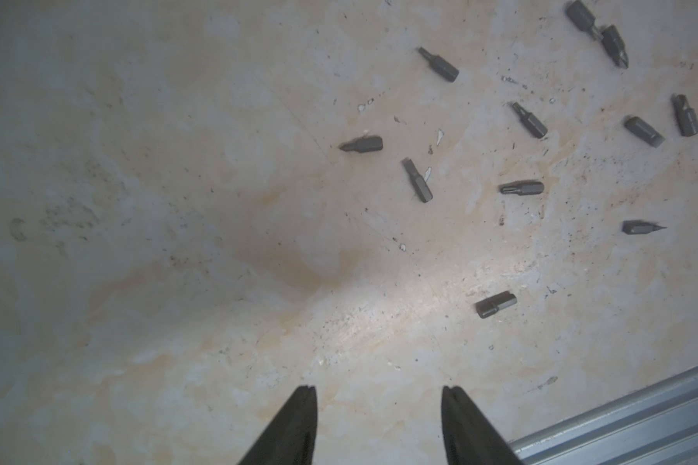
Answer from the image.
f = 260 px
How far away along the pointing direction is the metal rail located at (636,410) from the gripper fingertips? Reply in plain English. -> The fingertips would come level with the metal rail located at (636,410) after a forward move of 55 mm.
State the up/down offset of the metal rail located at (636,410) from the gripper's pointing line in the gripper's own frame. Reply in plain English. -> The up/down move of the end effector in its own frame that lines it up with the metal rail located at (636,410) is 102 mm down.
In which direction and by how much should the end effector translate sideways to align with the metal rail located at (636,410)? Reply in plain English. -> Compared with the fingertips, the metal rail located at (636,410) sits off to the side by 196 mm to the right.
